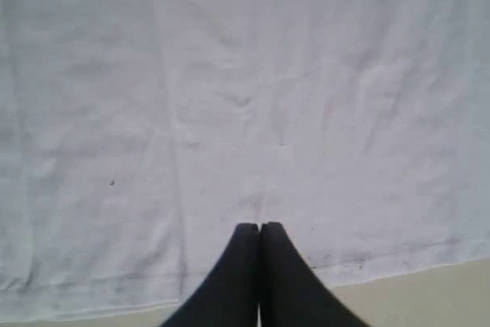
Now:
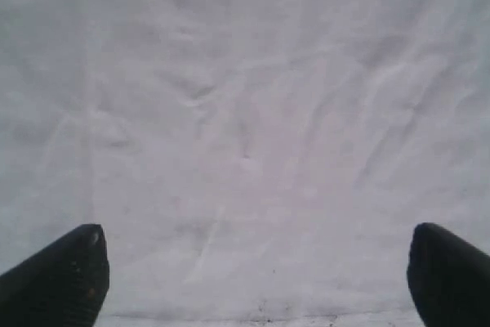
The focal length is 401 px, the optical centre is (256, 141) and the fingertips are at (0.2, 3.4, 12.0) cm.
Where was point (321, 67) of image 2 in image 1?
[325, 75]
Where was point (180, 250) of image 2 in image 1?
[243, 218]
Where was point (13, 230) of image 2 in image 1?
[128, 214]
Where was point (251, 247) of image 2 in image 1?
[294, 211]
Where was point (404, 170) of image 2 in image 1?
[393, 143]
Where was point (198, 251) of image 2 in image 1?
[257, 218]
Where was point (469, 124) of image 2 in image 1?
[435, 104]
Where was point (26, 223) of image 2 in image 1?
[136, 208]
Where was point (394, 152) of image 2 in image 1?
[384, 130]
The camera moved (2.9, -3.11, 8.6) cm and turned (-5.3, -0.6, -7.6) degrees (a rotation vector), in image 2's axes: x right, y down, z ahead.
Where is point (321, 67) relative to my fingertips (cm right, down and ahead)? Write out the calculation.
In image 1: (325, 75)
Lens distortion: small
Without the rotation = (325, 75) rotated by (5.3, 0.6, 7.6) degrees = (341, 46)
Disparity in y = 46 − 67 = -21 px
Pixels from centre = 46 − 141 = -95 px
Depth = (focal length × move down − pixels from centre × move ahead) ÷ disparity = (401 × (-3.11) − (-95) × 8.6) ÷ (-21) = (-1247.11 − (-817)) ÷ (-21) = -430.11 ÷ (-21) = 20.5 cm
Right of the camera = (x − centre x) × depth ÷ focal length = (321 − 256) × 20.5 ÷ 401 = 3.3 cm
Down from the camera = (y − centre y) × depth ÷ focal length = (67 − 141) × 20.5 ÷ 401 = -3.8 cm
From the fingertips = (right, down, depth) − fingertips = (3.3, -3.8, 20.5) − (0.2, 3.4, 12.0) = (3.1, -7.2, 8.5) cm
Between the fingers? no
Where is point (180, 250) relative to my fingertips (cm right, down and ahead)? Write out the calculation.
In image 1: (243, 218)
Lens distortion: small
Without the rotation = (243, 218) rotated by (5.3, 0.6, 7.6) degrees = (240, 178)
Disparity in y = 178 − 250 = -72 px
Pixels from centre = 178 − 141 = 37 px
Depth = (focal length × move down − pixels from centre × move ahead) ÷ disparity = (401 × (-3.11) − 37 × 8.6) ÷ (-72) = (-1247.11 − 318.2) ÷ (-72) = -1565.31 ÷ (-72) = 21.7 cm
Right of the camera = (x − centre x) × depth ÷ focal length = (180 − 256) × 21.7 ÷ 401 = -4.1 cm
Down from the camera = (y − centre y) × depth ÷ focal length = (250 − 141) × 21.7 ÷ 401 = 5.9 cm
From the fingertips = (right, down, depth) − fingertips = (-4.1, 5.9, 21.7) − (0.2, 3.4, 12.0) = (-4.3, 2.5, 9.7) cm
Between the fingers? no
